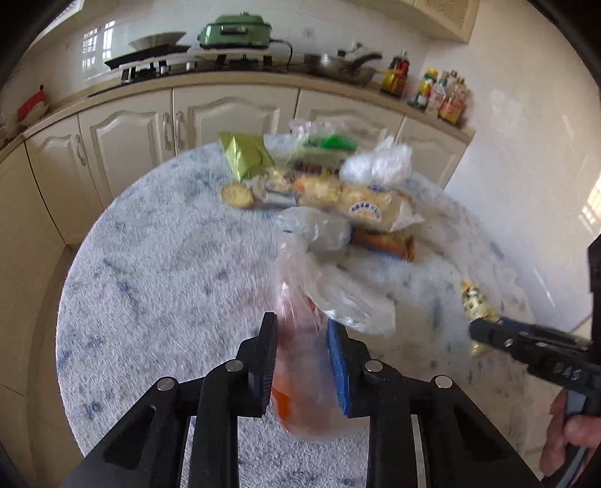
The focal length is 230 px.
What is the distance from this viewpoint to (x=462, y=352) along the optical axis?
0.153m

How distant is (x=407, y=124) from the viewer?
0.709 meters

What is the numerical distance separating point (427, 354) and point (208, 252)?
0.613 feet

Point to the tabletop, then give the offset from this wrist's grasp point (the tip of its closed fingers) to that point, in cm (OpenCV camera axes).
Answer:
(158, 263), offset (-11.0, -3.4, 2.8)

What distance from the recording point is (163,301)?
0.139 metres

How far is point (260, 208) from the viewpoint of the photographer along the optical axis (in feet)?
0.723

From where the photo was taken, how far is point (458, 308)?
18.4 cm

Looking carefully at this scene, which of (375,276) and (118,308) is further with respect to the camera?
(375,276)

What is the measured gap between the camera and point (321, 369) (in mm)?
115

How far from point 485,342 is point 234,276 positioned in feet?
0.622

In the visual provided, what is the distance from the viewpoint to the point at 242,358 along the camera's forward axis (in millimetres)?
82

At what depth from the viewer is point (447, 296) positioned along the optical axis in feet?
0.627

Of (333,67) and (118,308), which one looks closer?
(118,308)

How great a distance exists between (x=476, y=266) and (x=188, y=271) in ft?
1.012

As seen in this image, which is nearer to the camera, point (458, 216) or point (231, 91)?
point (458, 216)

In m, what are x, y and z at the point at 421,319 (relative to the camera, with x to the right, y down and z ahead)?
(0.098, 0.046, 0.170)

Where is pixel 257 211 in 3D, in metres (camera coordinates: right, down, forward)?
(-0.041, -0.048, 0.217)

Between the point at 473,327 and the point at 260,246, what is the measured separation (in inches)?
7.01

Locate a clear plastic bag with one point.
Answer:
(319, 285)
